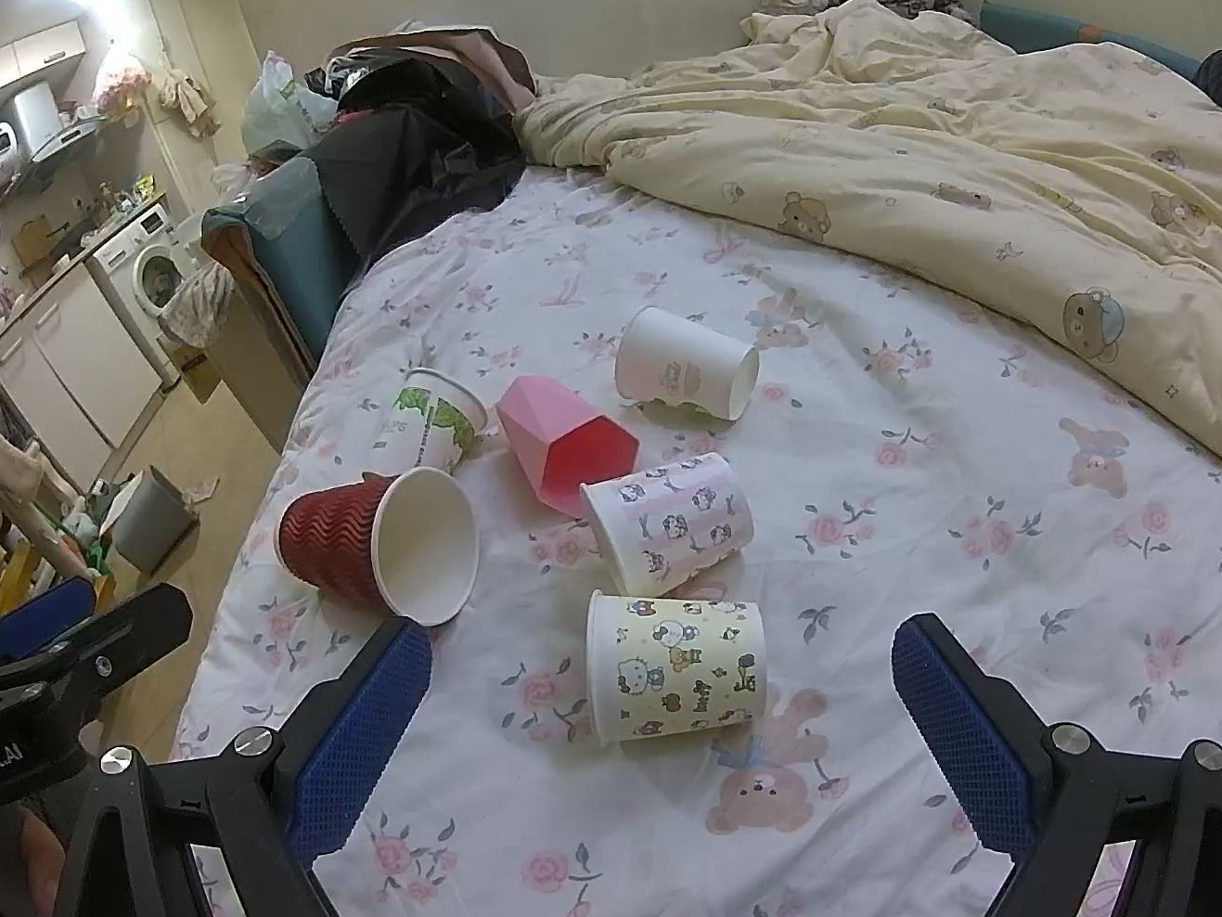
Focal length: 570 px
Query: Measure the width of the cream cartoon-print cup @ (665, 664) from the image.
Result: approx. 7.0 cm
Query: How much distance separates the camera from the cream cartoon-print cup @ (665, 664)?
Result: approx. 21.2 cm
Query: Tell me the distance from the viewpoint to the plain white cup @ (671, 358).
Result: approx. 36.6 cm
